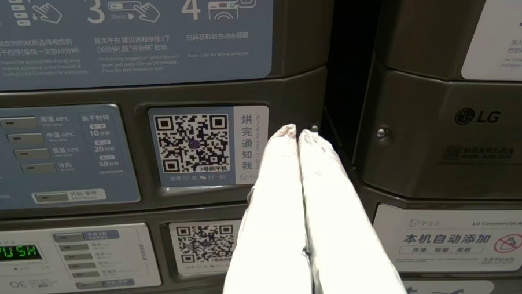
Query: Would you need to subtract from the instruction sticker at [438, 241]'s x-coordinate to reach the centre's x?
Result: yes
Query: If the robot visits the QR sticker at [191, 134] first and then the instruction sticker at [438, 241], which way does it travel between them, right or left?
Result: right
